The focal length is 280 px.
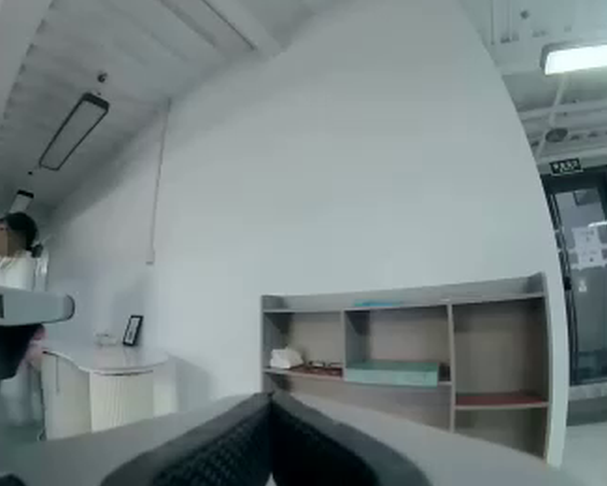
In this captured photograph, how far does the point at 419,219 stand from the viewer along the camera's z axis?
2.997 ft

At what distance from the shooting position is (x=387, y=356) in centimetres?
87.0

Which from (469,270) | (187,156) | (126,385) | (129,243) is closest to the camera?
(469,270)

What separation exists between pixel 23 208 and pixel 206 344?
125.99 inches

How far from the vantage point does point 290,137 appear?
1251 mm

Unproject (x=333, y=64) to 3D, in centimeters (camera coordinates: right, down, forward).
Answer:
(15.4, -84.5, 122.5)

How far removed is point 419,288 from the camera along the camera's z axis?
34.18 inches

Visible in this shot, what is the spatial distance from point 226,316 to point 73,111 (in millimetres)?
1617

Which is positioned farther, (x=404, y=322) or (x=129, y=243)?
(x=129, y=243)

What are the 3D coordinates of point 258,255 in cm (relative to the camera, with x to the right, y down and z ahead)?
(-19.3, 5.2, 120.2)

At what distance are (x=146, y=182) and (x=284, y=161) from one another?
3.965 ft

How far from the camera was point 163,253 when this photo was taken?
1553 millimetres

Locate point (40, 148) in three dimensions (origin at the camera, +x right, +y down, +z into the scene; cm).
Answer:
(-255.8, -97.7, 202.9)

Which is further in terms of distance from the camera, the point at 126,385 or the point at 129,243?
the point at 129,243

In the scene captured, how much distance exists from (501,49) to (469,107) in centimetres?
121.8

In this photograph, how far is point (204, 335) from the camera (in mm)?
1263

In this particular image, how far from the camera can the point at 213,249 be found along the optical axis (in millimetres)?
1344

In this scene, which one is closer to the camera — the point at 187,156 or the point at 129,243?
the point at 187,156

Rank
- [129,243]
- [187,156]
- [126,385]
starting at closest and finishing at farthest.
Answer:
[126,385]
[187,156]
[129,243]

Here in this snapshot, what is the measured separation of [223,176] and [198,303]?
67.0 centimetres

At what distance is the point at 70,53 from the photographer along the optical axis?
4.176ft

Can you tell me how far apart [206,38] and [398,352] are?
1944mm

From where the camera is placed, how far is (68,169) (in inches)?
97.42
